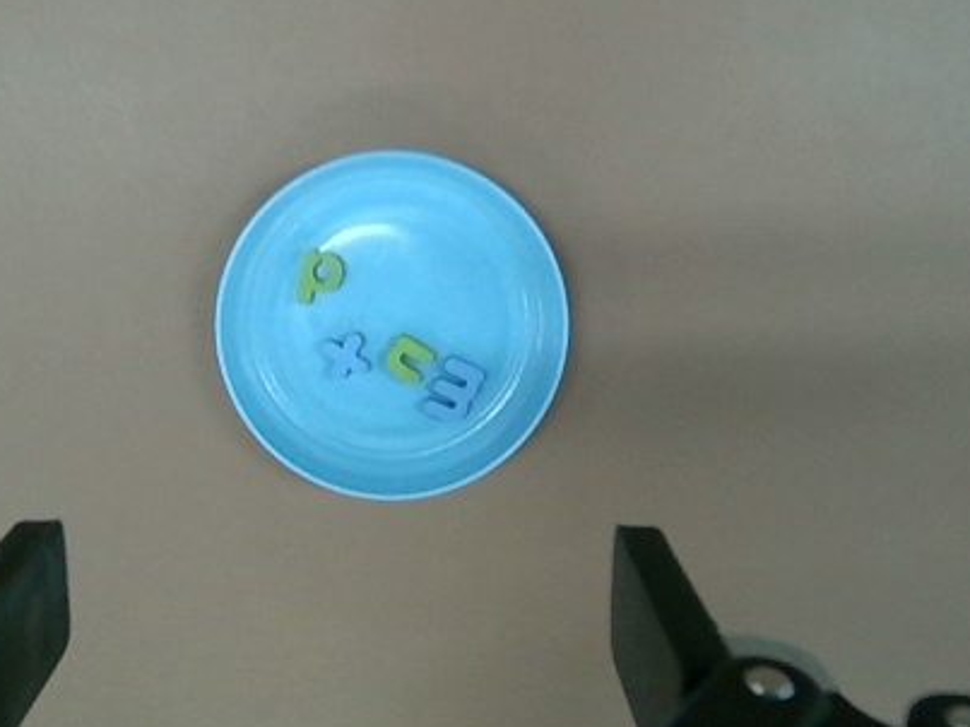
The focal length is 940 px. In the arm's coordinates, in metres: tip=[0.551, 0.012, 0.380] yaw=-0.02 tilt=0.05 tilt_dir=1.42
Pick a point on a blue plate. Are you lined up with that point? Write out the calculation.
Blue plate: at (393, 294)
Spot straight below the gripper: (377, 308)
Gap right in the picture ≈ 0.010 m
Gap up in the picture ≈ 0.007 m
Picture right, in the arm's axes = (cos(yaw), sin(yaw)) = (cos(-0.02), sin(-0.02)) = (1.000, -0.020)
Picture up, in the arm's axes = (-sin(yaw), cos(yaw)) = (0.020, 1.000)
Move = gap right × picture right + gap up × picture up = 0.010 × (1.000, -0.020) + 0.007 × (0.020, 1.000) = (0.010, 0.007) m
Target = tip + move = (0.551, 0.012) + (0.010, 0.007) = (0.561, 0.019) m
Distance to move = √(0.010² + 0.007²) = 0.012 m
Lined up (within 0.02 m)? 0.012 < 0.02, so yes
